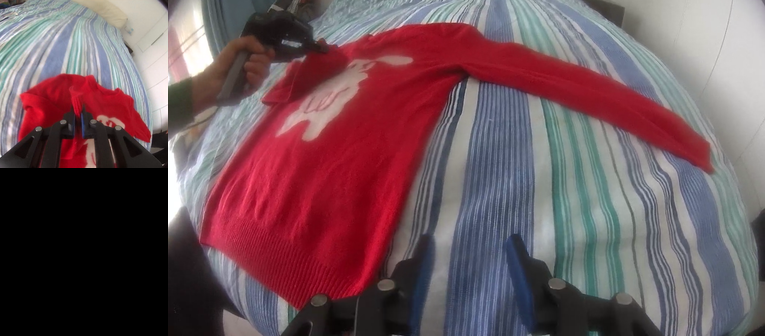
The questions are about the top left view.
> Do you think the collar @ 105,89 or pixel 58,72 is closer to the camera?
Pixel 58,72.
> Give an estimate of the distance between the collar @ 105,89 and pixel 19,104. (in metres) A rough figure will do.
0.24 m.
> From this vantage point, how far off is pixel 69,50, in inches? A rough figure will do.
11 in.
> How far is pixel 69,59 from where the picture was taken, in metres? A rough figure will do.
0.25 m.
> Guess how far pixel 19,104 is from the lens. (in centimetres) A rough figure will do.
12 cm.
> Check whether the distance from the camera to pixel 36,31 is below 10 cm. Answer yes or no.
No.
